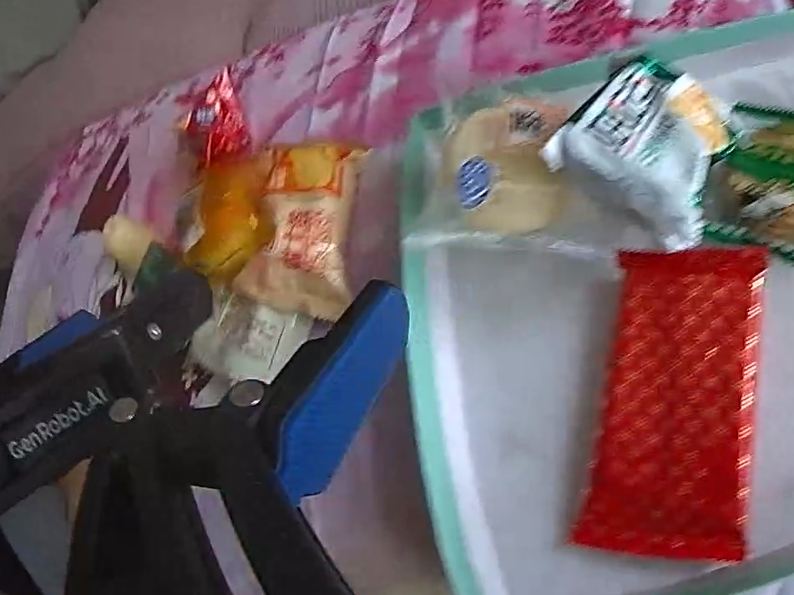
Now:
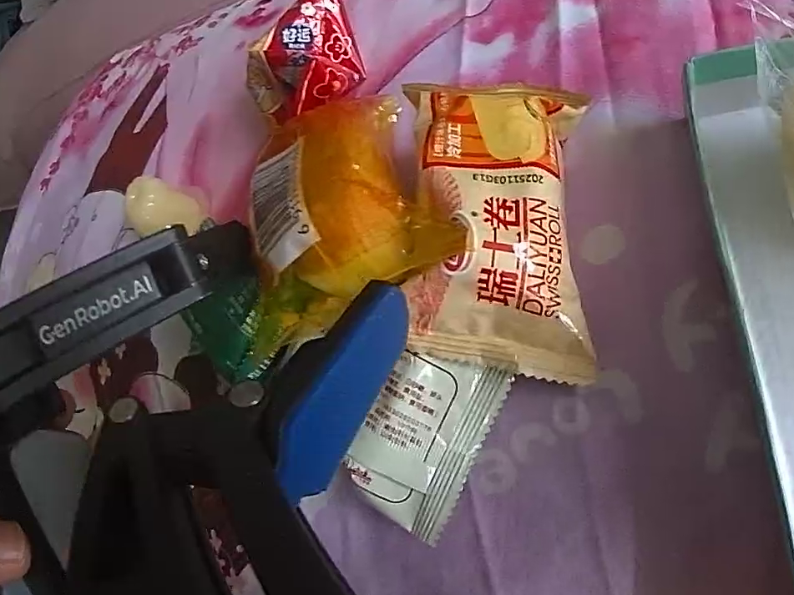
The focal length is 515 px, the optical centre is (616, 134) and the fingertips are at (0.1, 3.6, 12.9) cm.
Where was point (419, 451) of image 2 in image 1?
[266, 364]
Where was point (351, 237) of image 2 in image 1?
[222, 234]
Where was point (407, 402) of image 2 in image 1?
[257, 332]
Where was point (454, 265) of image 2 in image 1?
[268, 249]
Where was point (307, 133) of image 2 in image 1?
[208, 179]
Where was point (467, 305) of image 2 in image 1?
[282, 272]
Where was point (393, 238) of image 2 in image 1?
[244, 234]
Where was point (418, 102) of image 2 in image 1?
[268, 155]
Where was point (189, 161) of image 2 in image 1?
[146, 204]
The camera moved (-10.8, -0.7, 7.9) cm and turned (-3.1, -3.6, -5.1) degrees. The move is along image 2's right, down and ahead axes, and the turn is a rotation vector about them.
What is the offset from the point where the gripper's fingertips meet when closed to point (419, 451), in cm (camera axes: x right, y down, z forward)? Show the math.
In image 1: (266, 364)
Lens distortion: too large to triangulate
Estimated depth ≈ 12.0 cm
Right of the camera ≈ -5.7 cm
Down from the camera ≈ 9.1 cm
Offset = (right, down, depth) − fingertips = (-5.7, 9.1, 12.0) − (0.1, 3.6, 12.9) = (-5.8, 5.5, -0.9) cm
Between the fingers? no
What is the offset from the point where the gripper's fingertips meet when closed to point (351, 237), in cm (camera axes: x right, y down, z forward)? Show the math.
In image 1: (222, 234)
Lens distortion: too large to triangulate
Estimated depth ≈ 12.2 cm
Right of the camera ≈ -7.1 cm
Down from the camera ≈ 2.7 cm
Offset = (right, down, depth) − fingertips = (-7.1, 2.7, 12.2) − (0.1, 3.6, 12.9) = (-7.2, -0.9, -0.7) cm
Between the fingers? no
